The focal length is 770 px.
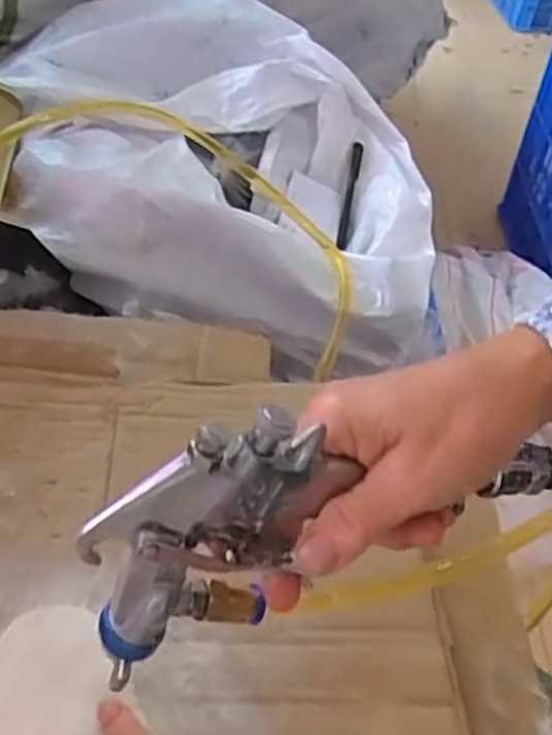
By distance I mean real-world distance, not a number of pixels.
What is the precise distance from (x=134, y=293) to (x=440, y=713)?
0.40 meters

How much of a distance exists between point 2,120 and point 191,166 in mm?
197

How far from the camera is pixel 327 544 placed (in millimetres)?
308

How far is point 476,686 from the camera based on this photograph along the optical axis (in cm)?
48.4

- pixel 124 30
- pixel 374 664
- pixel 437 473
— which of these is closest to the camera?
pixel 437 473

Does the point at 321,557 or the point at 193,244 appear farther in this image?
the point at 193,244

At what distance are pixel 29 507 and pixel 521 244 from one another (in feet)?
4.97

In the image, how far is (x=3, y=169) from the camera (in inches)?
27.55

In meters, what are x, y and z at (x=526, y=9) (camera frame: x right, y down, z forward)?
(0.814, -1.158, 2.416)

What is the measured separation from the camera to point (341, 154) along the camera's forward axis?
2.680 feet

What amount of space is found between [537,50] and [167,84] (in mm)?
1973

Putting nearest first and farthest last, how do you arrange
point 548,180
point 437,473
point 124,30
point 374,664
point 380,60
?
point 437,473 → point 374,664 → point 124,30 → point 380,60 → point 548,180

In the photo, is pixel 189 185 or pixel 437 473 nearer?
pixel 437 473

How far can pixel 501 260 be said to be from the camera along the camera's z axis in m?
1.36

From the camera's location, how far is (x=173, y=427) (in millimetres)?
536

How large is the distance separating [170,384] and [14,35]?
67.0 cm

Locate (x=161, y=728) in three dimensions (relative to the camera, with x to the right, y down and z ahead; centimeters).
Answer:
(-5.7, 17.5, 40.4)

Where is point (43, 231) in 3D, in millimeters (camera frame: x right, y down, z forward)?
(-207, -121, 673)

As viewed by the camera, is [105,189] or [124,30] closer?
[105,189]

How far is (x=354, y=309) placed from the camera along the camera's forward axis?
692mm

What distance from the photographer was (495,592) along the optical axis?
51.2 centimetres

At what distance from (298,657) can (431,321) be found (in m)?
0.56

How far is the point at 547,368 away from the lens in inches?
11.88
